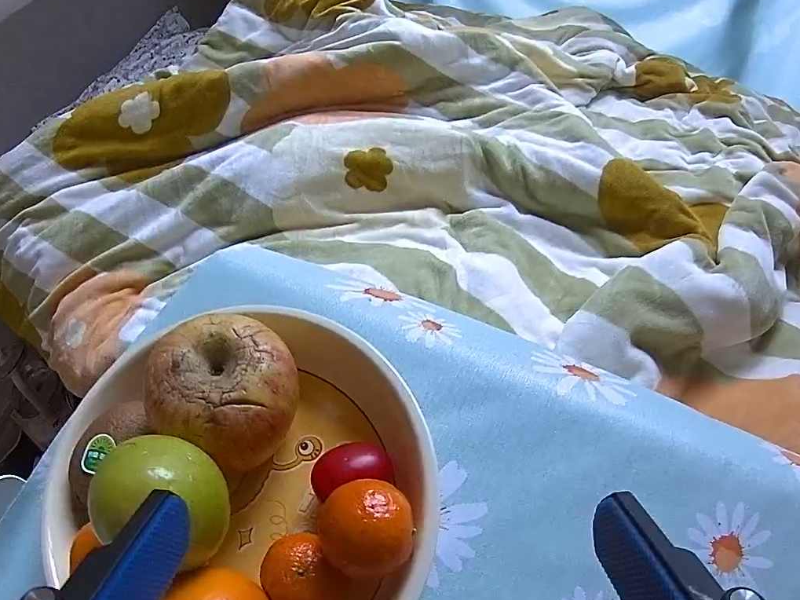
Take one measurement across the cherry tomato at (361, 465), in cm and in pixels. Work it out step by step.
True size ~ 3.4 cm
Opposite edges: (311, 478), (389, 458)
Apparent size = sqrt((389 - 311)**2 + (478 - 458)**2) = 81 px
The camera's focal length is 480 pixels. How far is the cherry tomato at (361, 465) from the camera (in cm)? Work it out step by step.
Depth = focal length * true size / apparent size = 480 * 3.4 / 81 = 20.1 cm
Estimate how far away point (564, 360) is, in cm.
26.5
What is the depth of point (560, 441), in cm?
21.8
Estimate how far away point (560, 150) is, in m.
0.551
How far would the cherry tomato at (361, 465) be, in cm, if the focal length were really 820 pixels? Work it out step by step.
Depth = focal length * true size / apparent size = 820 * 3.4 / 81 = 34.4 cm
